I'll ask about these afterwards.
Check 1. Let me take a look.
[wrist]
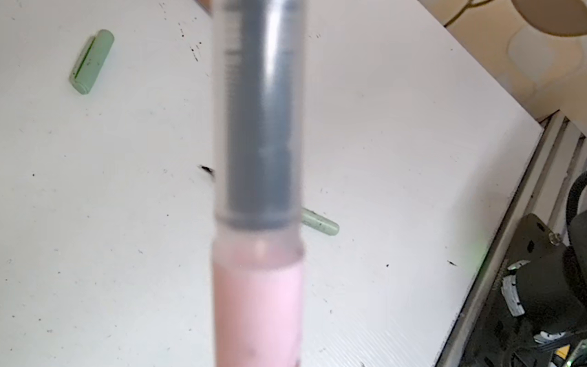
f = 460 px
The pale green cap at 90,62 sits 35 cm from the camera.
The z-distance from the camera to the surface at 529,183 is 55 cm.
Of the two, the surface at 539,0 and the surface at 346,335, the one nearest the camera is the surface at 346,335.
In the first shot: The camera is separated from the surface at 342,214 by 41 cm.
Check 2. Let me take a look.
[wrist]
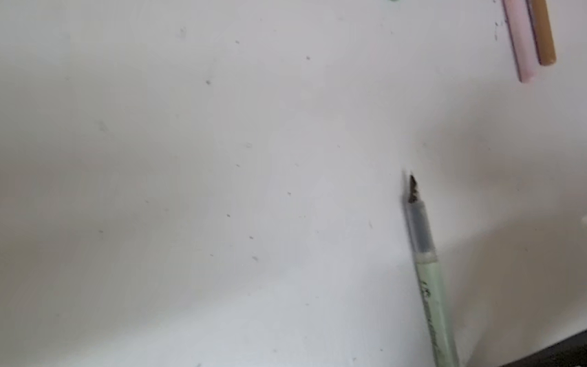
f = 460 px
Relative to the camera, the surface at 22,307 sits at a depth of 15 cm.
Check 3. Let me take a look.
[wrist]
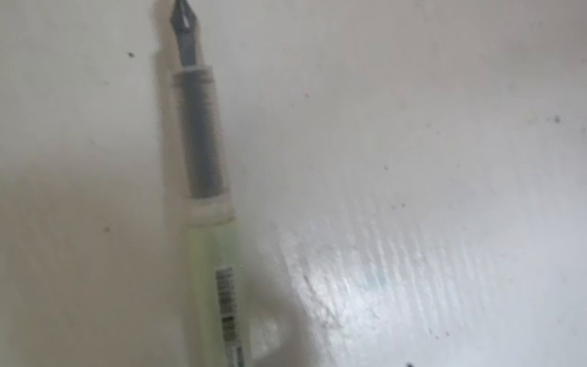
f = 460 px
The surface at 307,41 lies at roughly 11 cm from the camera.
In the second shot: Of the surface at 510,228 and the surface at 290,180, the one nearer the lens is the surface at 290,180.
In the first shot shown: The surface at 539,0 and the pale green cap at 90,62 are 55 cm apart.
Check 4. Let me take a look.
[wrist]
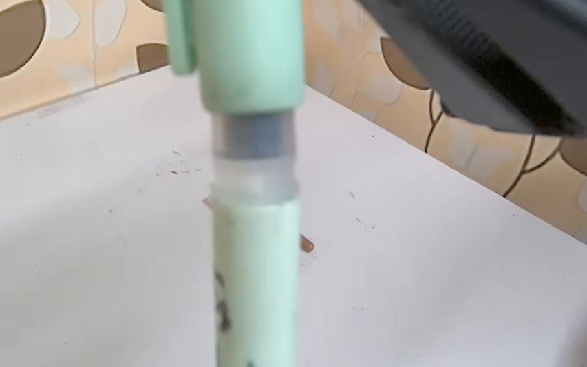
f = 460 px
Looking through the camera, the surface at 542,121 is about 9 cm away.
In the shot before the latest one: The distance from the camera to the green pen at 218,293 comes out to 11 cm.
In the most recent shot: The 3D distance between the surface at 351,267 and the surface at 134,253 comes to 23 cm.
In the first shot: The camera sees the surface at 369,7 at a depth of 56 cm.
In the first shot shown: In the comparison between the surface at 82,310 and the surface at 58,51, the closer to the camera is the surface at 82,310.
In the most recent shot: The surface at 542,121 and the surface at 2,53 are 66 cm apart.
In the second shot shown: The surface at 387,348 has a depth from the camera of 24 cm.
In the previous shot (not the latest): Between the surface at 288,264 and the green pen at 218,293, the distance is 2 cm.
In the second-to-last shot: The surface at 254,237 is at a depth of 11 cm.
